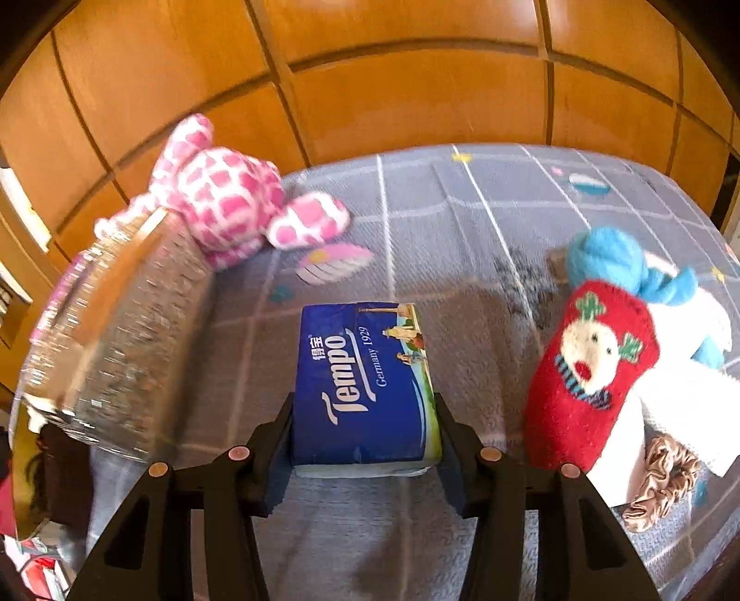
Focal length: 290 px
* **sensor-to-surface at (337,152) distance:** 0.38 metres.
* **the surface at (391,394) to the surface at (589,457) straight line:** 0.10 metres.
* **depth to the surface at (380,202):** 0.27 metres.
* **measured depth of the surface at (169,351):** 0.16 metres.
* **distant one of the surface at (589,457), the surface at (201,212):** The surface at (201,212).
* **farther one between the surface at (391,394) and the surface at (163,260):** The surface at (163,260).
